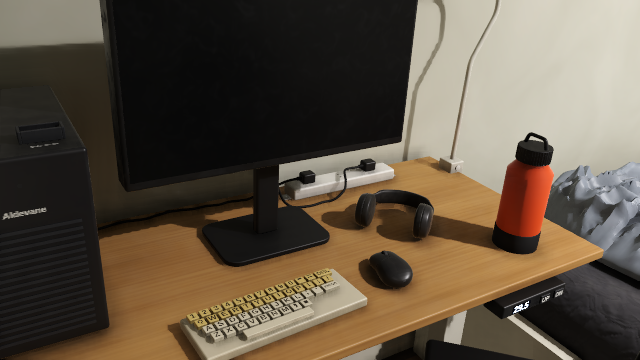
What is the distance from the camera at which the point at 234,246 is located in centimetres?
115.7

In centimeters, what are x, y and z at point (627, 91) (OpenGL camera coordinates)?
(113.8, 32.8, -213.2)

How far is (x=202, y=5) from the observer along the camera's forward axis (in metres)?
0.896

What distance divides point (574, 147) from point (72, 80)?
1.714 meters

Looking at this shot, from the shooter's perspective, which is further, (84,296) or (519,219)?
(519,219)

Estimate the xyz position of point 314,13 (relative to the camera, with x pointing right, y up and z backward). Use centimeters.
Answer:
(-1.0, 29.0, -100.2)

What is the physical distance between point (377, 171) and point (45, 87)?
2.620ft

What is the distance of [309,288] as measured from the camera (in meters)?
1.018

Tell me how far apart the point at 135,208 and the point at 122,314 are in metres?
0.375

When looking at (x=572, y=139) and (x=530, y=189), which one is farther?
(x=572, y=139)

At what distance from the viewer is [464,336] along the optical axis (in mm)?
1769

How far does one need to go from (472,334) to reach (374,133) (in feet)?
2.832

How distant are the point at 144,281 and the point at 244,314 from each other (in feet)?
0.758

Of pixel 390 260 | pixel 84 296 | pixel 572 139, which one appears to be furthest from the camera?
pixel 572 139

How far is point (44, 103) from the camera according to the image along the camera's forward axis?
3.119 feet

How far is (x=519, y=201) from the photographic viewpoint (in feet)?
3.818

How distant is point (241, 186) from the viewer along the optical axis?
1.418 m

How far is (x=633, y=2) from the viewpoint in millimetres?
1942

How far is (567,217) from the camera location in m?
1.688

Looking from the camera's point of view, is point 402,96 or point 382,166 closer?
point 402,96

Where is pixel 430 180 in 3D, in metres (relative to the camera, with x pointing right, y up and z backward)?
(0.293, -0.001, -1.525)

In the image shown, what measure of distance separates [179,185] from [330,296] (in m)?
0.505

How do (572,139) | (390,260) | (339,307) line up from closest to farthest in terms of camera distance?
(339,307) < (390,260) < (572,139)
